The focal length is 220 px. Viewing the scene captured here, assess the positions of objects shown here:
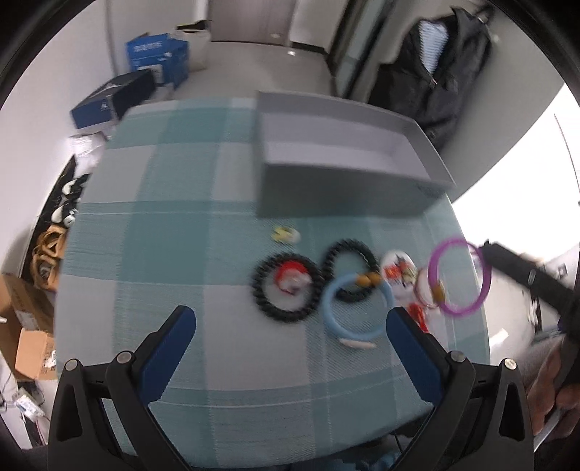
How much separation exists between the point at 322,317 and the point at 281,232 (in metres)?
0.070

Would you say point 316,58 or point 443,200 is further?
point 316,58

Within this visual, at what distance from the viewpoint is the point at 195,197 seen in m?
0.172

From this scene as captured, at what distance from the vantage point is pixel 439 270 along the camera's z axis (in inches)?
7.60

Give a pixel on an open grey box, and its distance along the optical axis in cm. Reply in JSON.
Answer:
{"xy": [344, 159], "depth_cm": 22.3}

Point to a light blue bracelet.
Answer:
(357,311)

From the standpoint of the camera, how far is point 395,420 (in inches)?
4.99

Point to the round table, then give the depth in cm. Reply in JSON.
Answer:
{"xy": [163, 217], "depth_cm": 15.9}

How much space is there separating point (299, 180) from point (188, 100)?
0.728ft

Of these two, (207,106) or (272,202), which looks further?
(207,106)

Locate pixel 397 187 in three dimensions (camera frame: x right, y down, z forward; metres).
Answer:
(0.084, -0.047, 0.156)

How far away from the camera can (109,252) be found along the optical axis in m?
0.136

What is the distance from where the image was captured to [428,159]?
19.0cm

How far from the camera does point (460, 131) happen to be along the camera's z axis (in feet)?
1.116

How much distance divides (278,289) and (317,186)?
3.01 inches

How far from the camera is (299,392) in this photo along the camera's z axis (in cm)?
13.0

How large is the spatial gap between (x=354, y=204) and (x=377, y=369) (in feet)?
0.436

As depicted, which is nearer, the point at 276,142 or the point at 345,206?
the point at 345,206

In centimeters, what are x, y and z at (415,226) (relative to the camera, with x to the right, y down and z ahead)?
(13.4, -2.2, 20.9)

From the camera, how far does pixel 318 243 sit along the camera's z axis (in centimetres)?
17.8
